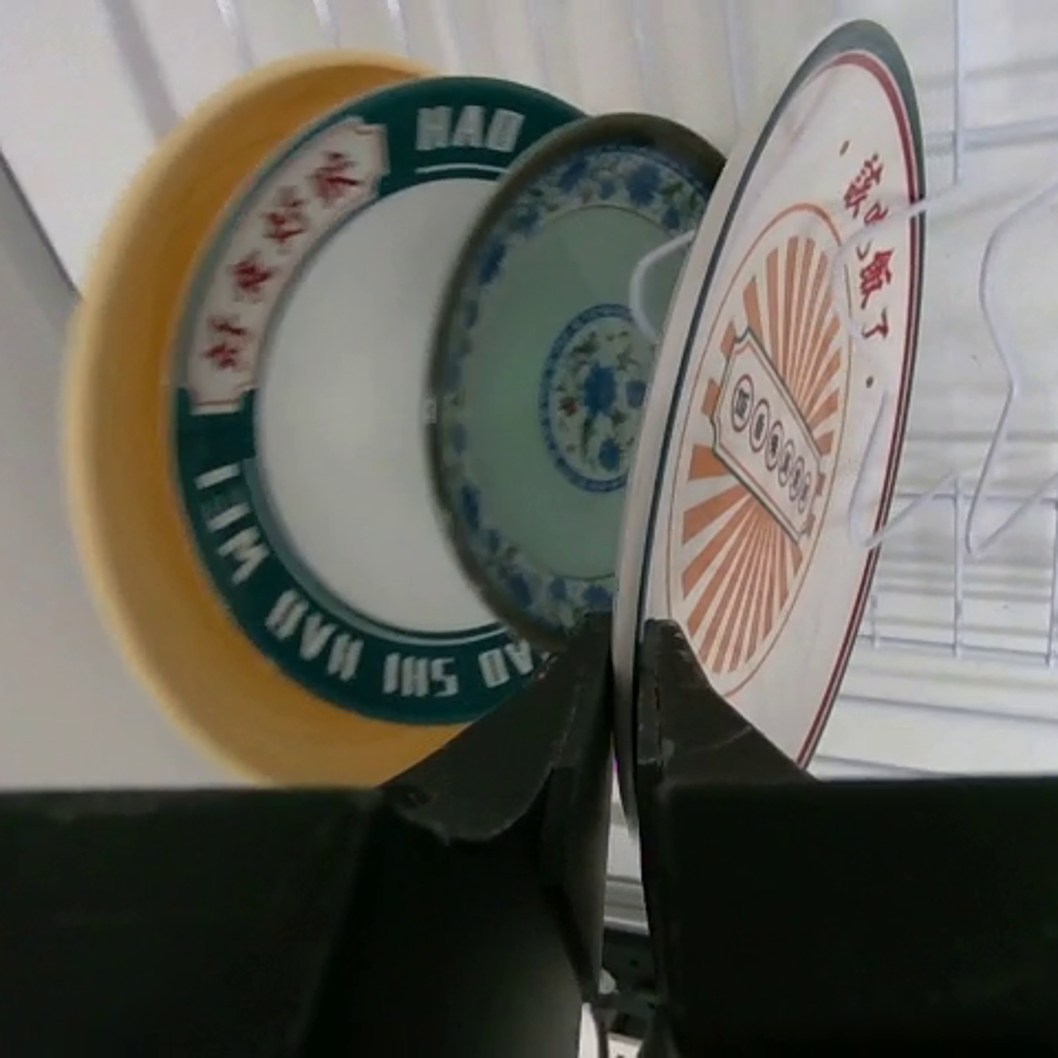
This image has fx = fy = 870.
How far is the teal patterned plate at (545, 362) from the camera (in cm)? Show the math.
Physical span ≈ 12.6 cm
Edge pixels: (490, 604), (612, 115)
Span in pixels = √((612 - 490)² + (604 - 115)²) = 504 px
Depth = focal length × physical span / span in pixels = 870 × 12.6 / 504 = 21.8 cm
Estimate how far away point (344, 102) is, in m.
0.191
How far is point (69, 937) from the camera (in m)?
0.031
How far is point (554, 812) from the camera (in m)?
0.074
